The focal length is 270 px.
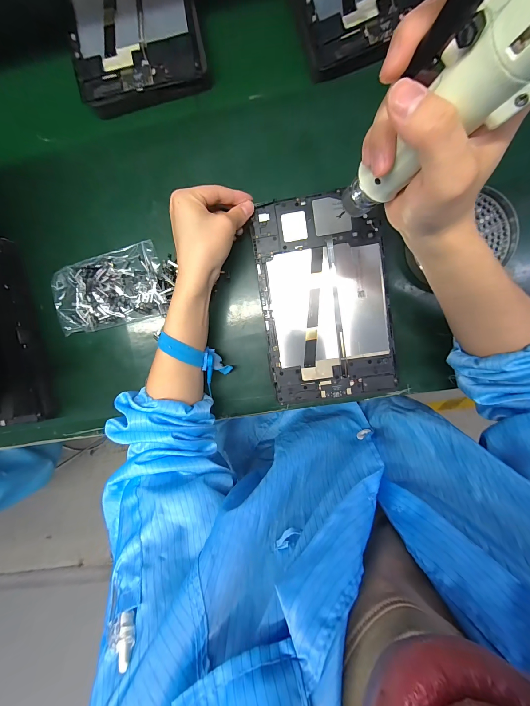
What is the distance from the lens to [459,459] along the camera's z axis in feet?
0.867

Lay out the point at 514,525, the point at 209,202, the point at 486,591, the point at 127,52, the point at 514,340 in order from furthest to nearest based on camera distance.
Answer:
the point at 127,52 → the point at 209,202 → the point at 514,340 → the point at 514,525 → the point at 486,591

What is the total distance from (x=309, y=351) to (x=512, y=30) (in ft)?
0.865

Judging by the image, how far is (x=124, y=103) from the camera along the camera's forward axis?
0.327 metres

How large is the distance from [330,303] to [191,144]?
0.277 metres

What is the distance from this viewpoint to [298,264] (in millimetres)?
321

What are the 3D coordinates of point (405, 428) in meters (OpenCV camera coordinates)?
(0.179, 0.096, 0.338)

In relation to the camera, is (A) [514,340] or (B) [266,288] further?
(B) [266,288]

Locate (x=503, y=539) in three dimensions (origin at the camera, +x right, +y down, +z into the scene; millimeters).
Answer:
(183, 143, 204)

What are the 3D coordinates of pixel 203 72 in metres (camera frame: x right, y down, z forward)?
(-0.074, -0.336, 0.317)

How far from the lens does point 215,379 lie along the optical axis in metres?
0.367

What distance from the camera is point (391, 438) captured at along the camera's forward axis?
337 mm

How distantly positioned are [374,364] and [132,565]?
1.002 ft

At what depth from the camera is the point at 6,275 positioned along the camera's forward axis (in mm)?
351

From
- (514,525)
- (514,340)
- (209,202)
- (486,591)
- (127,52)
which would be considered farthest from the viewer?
(127,52)

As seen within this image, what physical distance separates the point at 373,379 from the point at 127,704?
317mm

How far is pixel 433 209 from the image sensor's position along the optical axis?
0.162 m

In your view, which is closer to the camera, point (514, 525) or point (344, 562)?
point (344, 562)

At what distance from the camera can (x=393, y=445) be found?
328 mm

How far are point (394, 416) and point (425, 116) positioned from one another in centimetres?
32.9

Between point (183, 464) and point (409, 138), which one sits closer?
point (409, 138)

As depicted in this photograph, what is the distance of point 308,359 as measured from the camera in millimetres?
333

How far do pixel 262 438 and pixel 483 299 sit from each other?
1.236ft
